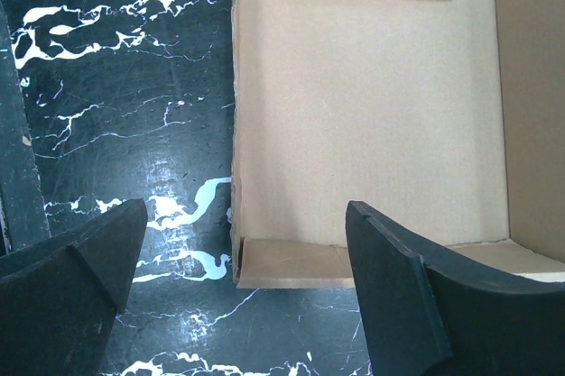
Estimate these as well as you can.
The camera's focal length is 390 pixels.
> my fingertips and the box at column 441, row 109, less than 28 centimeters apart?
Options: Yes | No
Yes
